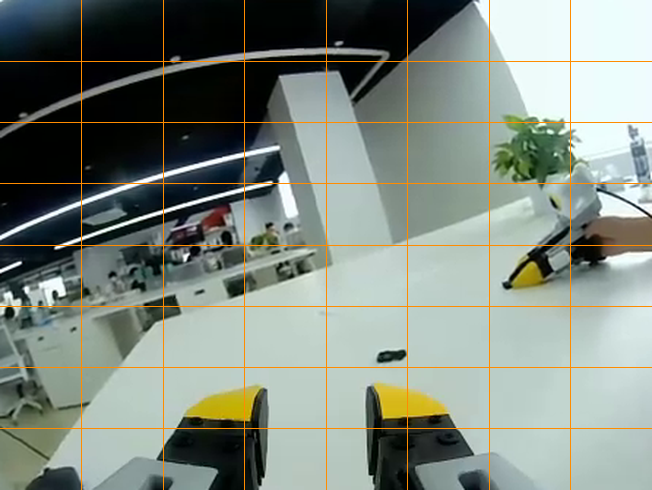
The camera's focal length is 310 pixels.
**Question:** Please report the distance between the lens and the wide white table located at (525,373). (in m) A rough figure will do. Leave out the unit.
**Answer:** 0.2

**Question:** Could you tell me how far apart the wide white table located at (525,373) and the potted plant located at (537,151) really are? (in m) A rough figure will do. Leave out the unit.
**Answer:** 1.0

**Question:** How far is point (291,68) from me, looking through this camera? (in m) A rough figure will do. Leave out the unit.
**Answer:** 3.1

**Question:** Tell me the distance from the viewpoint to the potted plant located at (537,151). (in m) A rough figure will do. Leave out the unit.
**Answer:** 0.9

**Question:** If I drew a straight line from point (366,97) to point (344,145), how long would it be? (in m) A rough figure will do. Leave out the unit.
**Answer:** 1.4

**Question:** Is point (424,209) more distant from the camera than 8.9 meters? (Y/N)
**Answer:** N

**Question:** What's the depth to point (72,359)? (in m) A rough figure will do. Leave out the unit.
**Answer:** 1.8

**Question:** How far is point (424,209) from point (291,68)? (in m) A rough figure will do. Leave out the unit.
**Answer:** 2.3

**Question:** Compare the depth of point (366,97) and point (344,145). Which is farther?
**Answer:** point (366,97)

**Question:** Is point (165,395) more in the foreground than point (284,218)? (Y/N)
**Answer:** Y

